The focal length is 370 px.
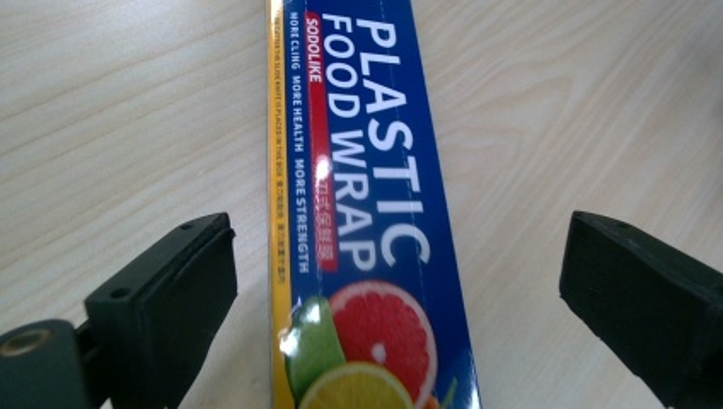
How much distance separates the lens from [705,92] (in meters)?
0.239

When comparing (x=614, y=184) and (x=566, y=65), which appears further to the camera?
(x=566, y=65)

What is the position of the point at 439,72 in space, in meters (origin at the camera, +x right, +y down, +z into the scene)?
(0.042, -0.069, 0.194)

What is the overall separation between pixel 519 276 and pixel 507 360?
0.118ft

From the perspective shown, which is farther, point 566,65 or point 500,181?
point 566,65

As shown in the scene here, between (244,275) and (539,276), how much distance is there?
0.419 feet

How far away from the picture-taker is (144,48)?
0.161 meters

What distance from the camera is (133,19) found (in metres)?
0.165

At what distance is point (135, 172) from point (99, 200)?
1.6 centimetres

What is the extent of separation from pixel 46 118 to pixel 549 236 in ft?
0.720

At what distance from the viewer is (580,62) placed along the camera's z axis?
222 mm

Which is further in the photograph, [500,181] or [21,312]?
[500,181]

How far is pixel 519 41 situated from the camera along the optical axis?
216 millimetres

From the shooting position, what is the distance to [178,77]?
0.525ft

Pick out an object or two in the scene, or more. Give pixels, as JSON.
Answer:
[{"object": "box", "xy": [367, 212]}]

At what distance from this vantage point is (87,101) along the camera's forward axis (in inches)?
5.81

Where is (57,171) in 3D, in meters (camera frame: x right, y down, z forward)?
(-0.112, -0.012, 0.136)

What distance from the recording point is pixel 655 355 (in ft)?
0.223
